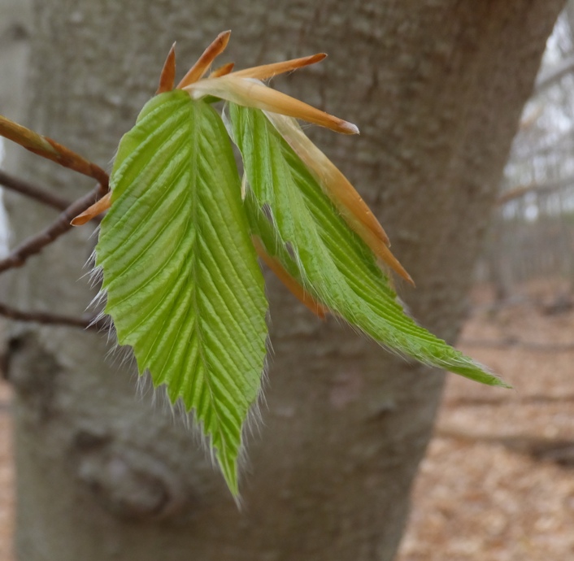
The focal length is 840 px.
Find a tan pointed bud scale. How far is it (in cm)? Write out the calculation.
Pixel: (339, 193)
Edge pixels: (266, 111), (412, 284)
Span in the image = √((412 − 266)² + (284 − 111)²) = 226 px
Real span ≈ 2.7 cm
Depth = focal length × real span / span in the image = 840 × 2.7 / 226 = 10.0 cm
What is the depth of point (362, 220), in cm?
10.1
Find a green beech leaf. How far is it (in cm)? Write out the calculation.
Pixel: (187, 269)
Edge pixels: (158, 97), (236, 493)
Span in the image = √((236 − 158)² + (493 − 97)²) = 404 px
Real span ≈ 4.6 cm
Depth = focal length × real span / span in the image = 840 × 4.6 / 404 = 9.6 cm
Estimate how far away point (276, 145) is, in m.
0.099
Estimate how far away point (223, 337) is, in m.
0.096
